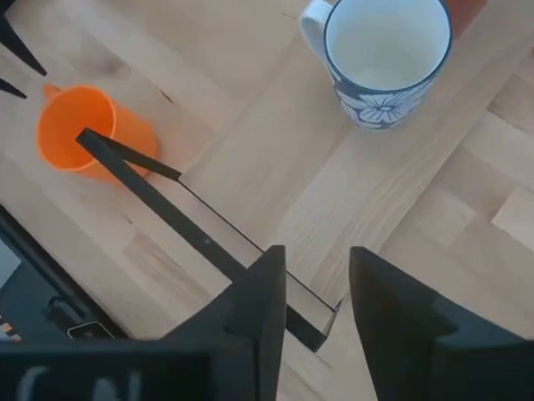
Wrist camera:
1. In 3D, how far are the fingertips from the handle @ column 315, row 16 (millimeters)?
215 mm.
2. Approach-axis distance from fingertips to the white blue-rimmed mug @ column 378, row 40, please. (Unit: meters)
0.17 m.
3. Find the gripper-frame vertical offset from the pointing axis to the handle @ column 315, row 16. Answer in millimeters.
Up 88 mm.
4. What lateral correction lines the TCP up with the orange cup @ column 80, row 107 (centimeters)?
Left 23 cm.
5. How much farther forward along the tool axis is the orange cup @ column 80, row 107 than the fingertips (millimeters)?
284 mm.
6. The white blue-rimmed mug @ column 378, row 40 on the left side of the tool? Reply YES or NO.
NO.
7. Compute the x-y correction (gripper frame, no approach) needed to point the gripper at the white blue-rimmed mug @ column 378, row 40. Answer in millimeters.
Right 50 mm / up 71 mm.
